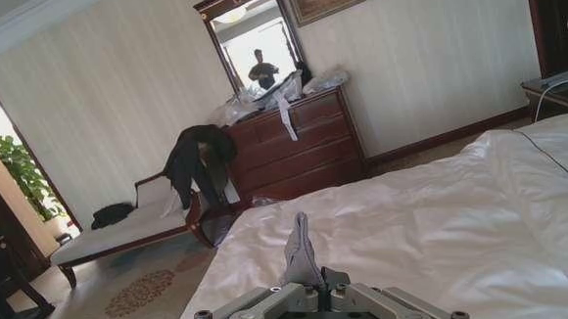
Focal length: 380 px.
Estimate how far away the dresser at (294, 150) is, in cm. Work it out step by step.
Physical size ≈ 113.4 cm
Edges: (230, 170), (355, 131)
Apparent size = √((355 − 230)² + (170 − 131)²) = 131 px
Distance = focal length × physical size ÷ apparent size = 380 × 113.4 ÷ 131 = 328.9 cm
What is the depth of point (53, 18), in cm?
352.6
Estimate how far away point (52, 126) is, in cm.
396.4
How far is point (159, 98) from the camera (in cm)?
370.3
